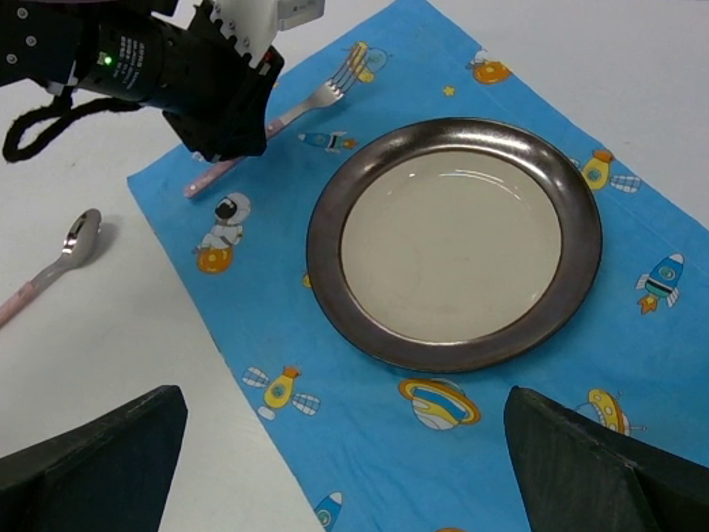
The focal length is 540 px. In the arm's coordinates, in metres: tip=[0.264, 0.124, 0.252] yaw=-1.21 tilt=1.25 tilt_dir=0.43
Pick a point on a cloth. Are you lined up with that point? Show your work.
Cloth: at (395, 453)
Spot straight below the gripper: (421, 484)
Gap right in the image ~ -0.018 m
Gap up in the image ~ 0.022 m
Image right, in the arm's axes = (cos(yaw), sin(yaw)) = (cos(-1.21), sin(-1.21)) = (0.353, -0.936)
Image up, in the arm's axes = (-sin(yaw), cos(yaw)) = (0.936, 0.353)
Move = gap right * image right + gap up * image up = -0.018 * (0.353, -0.936) + 0.022 * (0.936, 0.353) = (0.014, 0.025) m
New position = tip + move = (0.264, 0.124) + (0.014, 0.025) = (0.278, 0.149) m
Length of the move = sqrt(0.014**2 + 0.025**2) = 0.029 m
Lined up (within 0.02 m)? 0.029 >= 0.02, so no
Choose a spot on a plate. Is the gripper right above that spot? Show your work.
Plate: at (456, 238)
Spot straight below the gripper: (421, 484)
Gap right in the image ~ 0.040 m
Gap up in the image ~ 0.187 m
Image right, in the arm's axes = (cos(yaw), sin(yaw)) = (cos(-1.21), sin(-1.21)) = (0.353, -0.936)
Image up, in the arm's axes = (-sin(yaw), cos(yaw)) = (0.936, 0.353)
Move = gap right * image right + gap up * image up = 0.040 * (0.353, -0.936) + 0.187 * (0.936, 0.353) = (0.189, 0.029) m
New position = tip + move = (0.264, 0.124) + (0.189, 0.029) = (0.453, 0.153) m
Length of the move = sqrt(0.189**2 + 0.029**2) = 0.191 m
Lined up (within 0.02 m)? 0.191 >= 0.02, so no
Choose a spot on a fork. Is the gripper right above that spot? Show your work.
Fork: at (332, 91)
Spot straight below the gripper: (421, 484)
Gap right in the image ~ -0.064 m
Gap up in the image ~ 0.368 m
Image right, in the arm's axes = (cos(yaw), sin(yaw)) = (cos(-1.21), sin(-1.21)) = (0.353, -0.936)
Image up, in the arm's axes = (-sin(yaw), cos(yaw)) = (0.936, 0.353)
Move = gap right * image right + gap up * image up = -0.064 * (0.353, -0.936) + 0.368 * (0.936, 0.353) = (0.322, 0.190) m
New position = tip + move = (0.264, 0.124) + (0.322, 0.190) = (0.586, 0.314) m
Length of the move = sqrt(0.322**2 + 0.190**2) = 0.374 m
Lined up (within 0.02 m)? 0.374 >= 0.02, so no
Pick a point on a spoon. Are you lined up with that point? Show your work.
Spoon: at (78, 249)
Spot straight below the gripper: (421, 484)
Gap right in the image ~ -0.309 m
Gap up in the image ~ 0.217 m
Image right, in the arm's axes = (cos(yaw), sin(yaw)) = (cos(-1.21), sin(-1.21)) = (0.353, -0.936)
Image up, in the arm's axes = (-sin(yaw), cos(yaw)) = (0.936, 0.353)
Move = gap right * image right + gap up * image up = -0.309 * (0.353, -0.936) + 0.217 * (0.936, 0.353) = (0.094, 0.366) m
New position = tip + move = (0.264, 0.124) + (0.094, 0.366) = (0.358, 0.490) m
Length of the move = sqrt(0.094**2 + 0.366**2) = 0.378 m
Lined up (within 0.02 m)? 0.378 >= 0.02, so no
